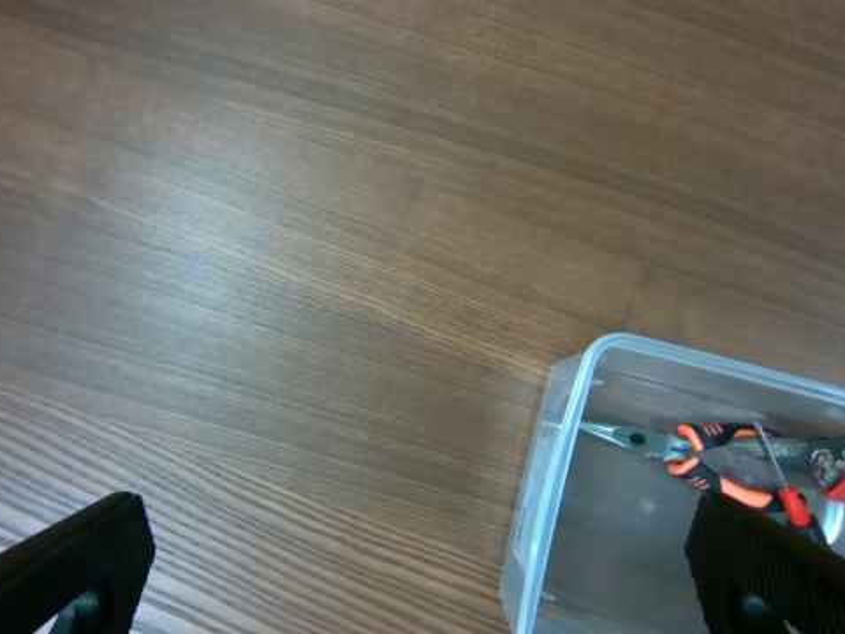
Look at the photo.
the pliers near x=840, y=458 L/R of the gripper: Right
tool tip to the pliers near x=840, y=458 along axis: 21.3 cm
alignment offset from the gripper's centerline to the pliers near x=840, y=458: Right 26.3 cm, down 16.5 cm
